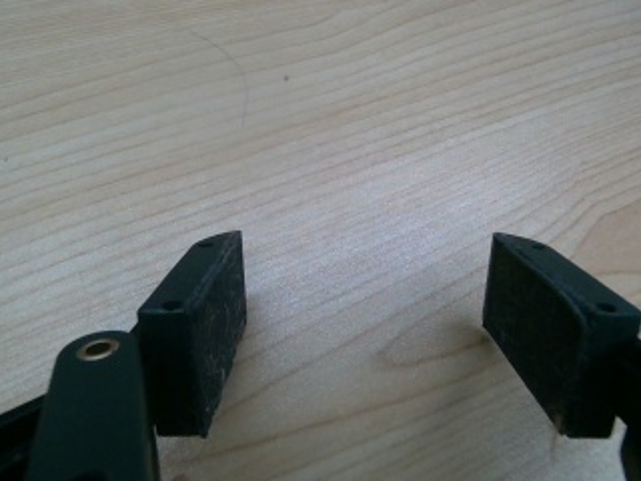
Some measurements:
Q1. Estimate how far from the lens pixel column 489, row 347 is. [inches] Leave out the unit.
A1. 5.5

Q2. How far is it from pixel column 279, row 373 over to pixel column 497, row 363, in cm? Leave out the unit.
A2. 6.9

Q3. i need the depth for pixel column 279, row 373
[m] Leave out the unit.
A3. 0.126

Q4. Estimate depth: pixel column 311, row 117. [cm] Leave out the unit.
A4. 17.3

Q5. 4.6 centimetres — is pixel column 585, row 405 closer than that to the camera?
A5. No.

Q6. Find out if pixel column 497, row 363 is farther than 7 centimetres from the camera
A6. Yes.

